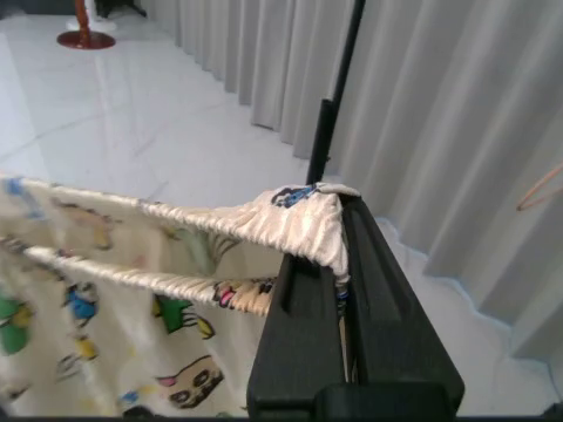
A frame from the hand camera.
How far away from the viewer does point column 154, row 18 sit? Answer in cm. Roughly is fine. 334
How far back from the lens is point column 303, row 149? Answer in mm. 2046
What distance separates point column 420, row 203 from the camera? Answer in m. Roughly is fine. 1.52
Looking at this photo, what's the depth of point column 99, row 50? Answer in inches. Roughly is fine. 111
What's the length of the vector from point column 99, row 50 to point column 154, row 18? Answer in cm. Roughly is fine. 77
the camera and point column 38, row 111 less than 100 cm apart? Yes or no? No.
